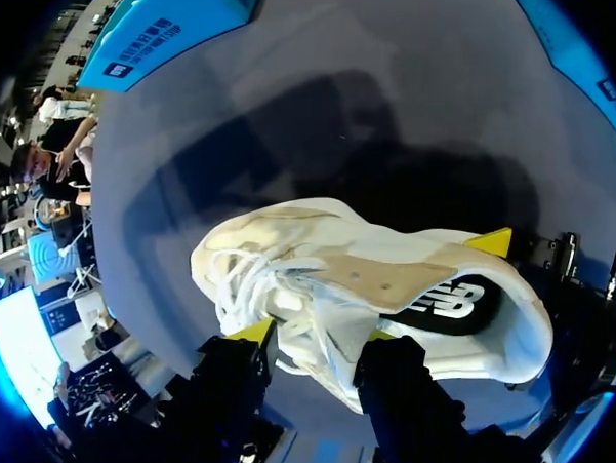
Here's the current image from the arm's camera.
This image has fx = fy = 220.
Estimate depth: pixel x=430, y=154. 15.3 centimetres
Estimate depth: the black insole at pixel x=447, y=303. 13.2 centimetres
Estimate depth: pixel x=161, y=331. 33.9 centimetres
Estimate depth: pixel x=443, y=376. 9.7 centimetres
Estimate depth: pixel x=224, y=144. 21.2 centimetres
Estimate depth: pixel x=434, y=365. 10.4 centimetres
Checking: how far is pixel x=249, y=153 from my camera right now? 20.5 centimetres
